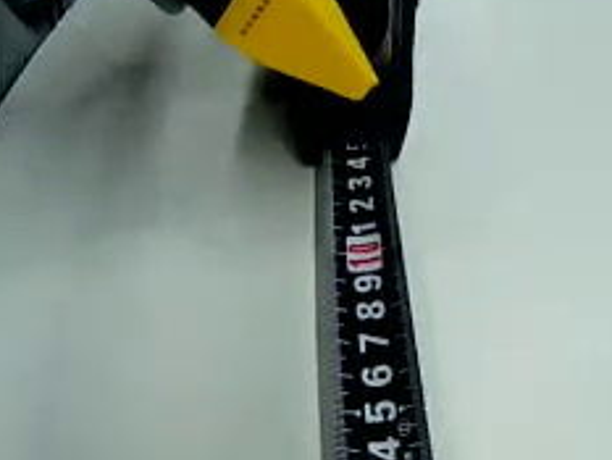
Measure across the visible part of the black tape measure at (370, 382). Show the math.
Actual size ≈ 2.3 cm
Opposite edges: (328, 389), (419, 375)
Size in the image = √((419 − 328)² + (389 − 375)²) = 92 px
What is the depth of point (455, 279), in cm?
17.2
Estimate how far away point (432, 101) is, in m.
0.22
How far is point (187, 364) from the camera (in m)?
0.16
